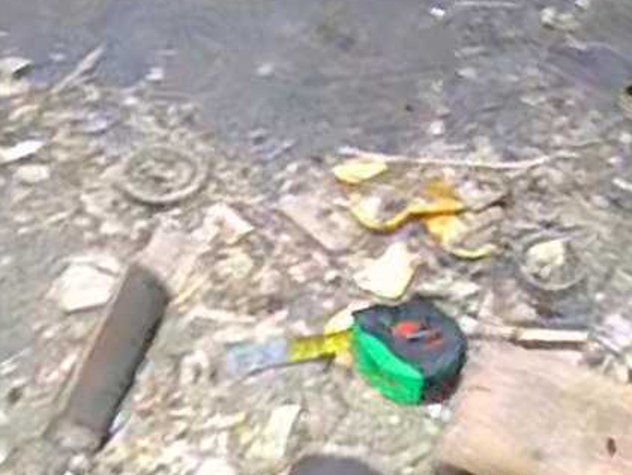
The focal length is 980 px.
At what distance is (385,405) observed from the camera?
71.6cm

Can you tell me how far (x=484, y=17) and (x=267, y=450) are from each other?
54.7 cm

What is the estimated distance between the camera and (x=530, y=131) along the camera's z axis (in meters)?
0.898

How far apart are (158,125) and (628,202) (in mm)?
425

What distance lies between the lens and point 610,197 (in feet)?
2.774

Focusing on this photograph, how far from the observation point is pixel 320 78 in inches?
37.19

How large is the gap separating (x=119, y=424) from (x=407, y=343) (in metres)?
0.214

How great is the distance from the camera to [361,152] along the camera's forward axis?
2.881ft

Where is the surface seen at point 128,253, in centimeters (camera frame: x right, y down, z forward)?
(-15.1, 1.3, 80.0)

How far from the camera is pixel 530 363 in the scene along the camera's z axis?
68.9cm

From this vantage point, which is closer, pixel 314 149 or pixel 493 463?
pixel 493 463

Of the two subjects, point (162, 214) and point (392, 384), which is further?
point (162, 214)

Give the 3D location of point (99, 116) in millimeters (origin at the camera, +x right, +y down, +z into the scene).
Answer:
(-197, -110, 907)

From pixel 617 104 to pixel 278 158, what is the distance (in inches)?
12.76

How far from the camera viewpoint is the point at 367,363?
28.37 inches

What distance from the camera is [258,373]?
0.730 metres

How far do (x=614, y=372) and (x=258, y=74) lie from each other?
44.0 centimetres

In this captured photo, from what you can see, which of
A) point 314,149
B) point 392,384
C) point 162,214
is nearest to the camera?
point 392,384

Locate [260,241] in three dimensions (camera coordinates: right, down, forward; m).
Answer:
(-0.045, 0.003, 0.810)

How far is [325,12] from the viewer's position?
0.995 m

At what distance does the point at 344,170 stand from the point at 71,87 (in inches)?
10.74

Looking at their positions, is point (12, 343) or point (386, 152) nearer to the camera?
point (12, 343)

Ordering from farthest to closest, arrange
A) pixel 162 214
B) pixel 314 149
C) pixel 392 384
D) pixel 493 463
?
1. pixel 314 149
2. pixel 162 214
3. pixel 392 384
4. pixel 493 463
